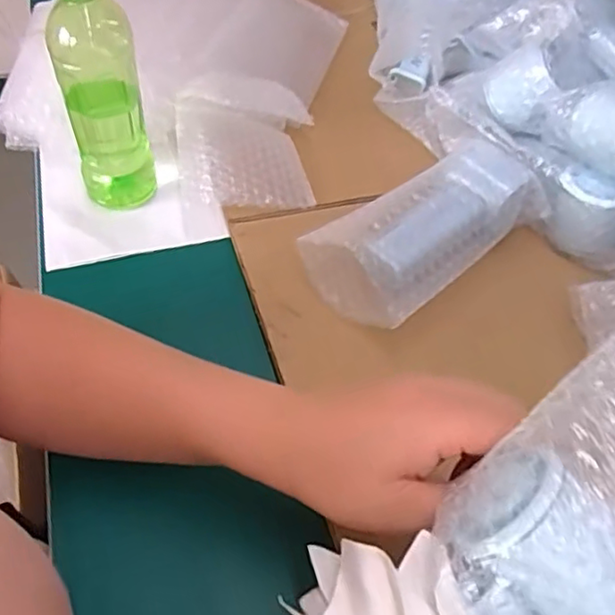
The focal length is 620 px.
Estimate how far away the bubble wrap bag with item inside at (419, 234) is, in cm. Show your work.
Opposite edges: (320, 298), (531, 173)
Actual size ≈ 19.2 cm
Size in pixels = √((531 - 320)² + (298 - 173)²) = 245 px
Depth = focal length × actual size / size in pixels = 620 × 19.2 / 245 = 48.6 cm
